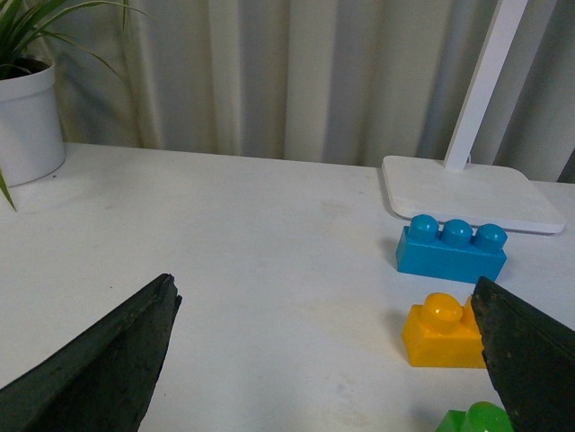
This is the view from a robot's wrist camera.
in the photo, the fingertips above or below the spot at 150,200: below
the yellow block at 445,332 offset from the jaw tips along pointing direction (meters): 0.107
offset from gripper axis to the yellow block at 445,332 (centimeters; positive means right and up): [10.6, -13.5]
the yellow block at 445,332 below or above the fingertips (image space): below
